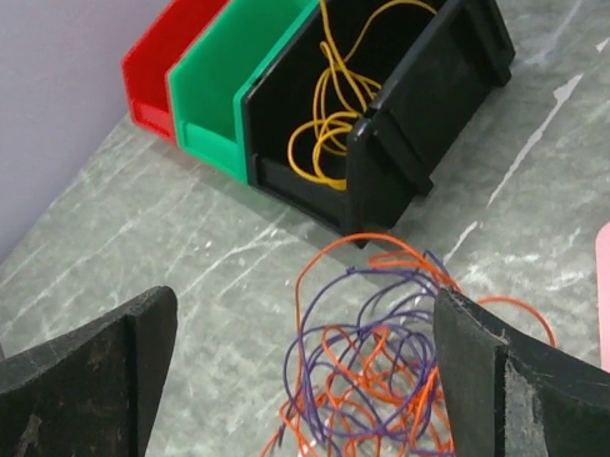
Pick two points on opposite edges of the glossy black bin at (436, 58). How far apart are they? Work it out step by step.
Real size ≈ 13.0 cm
Opposite edges: (309, 18), (463, 127)
Size in pixels = √((463 - 309)² + (127 - 18)²) = 189 px
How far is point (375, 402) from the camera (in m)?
0.29
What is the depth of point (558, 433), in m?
0.07
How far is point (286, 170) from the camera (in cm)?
35.6
